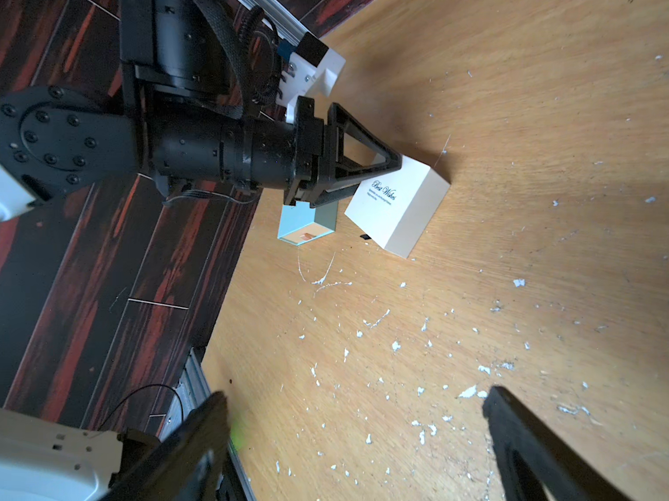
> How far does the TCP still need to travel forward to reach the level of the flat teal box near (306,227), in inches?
11.5
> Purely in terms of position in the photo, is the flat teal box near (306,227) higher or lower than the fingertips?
Higher.
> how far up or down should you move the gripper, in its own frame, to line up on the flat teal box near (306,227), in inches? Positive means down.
2.9
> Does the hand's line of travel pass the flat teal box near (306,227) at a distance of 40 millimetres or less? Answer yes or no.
No.
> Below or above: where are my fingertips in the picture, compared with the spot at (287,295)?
Below.
